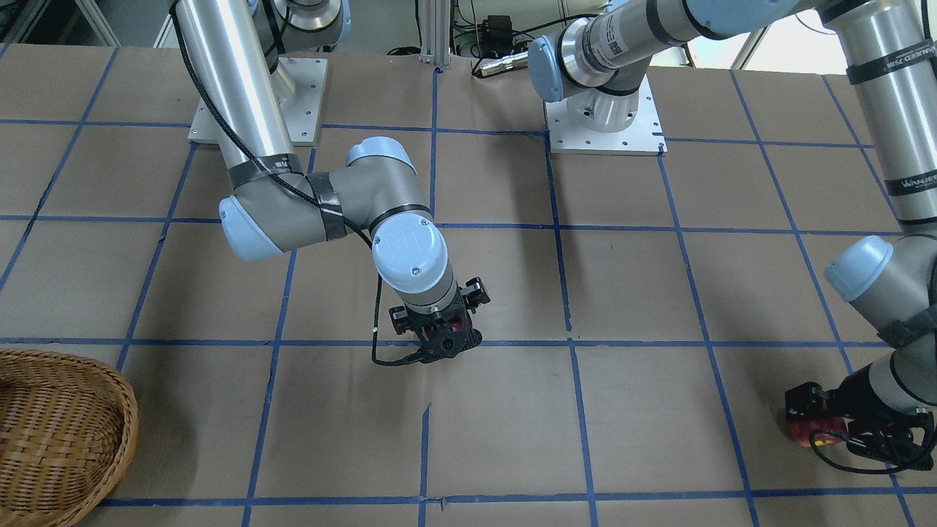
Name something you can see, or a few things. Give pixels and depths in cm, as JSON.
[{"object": "aluminium frame post", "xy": [435, 14], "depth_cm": 108.7}]
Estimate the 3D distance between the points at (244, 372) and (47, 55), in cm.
94.3
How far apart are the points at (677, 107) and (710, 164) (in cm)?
16.8
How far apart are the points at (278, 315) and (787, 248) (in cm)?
95.3
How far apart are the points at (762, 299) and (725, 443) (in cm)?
28.4
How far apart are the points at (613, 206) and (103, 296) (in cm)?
93.4
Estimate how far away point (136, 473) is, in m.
0.732
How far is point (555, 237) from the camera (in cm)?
97.5
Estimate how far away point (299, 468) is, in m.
0.747
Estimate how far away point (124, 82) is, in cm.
111.1
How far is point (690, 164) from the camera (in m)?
1.086
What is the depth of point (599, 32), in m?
0.792
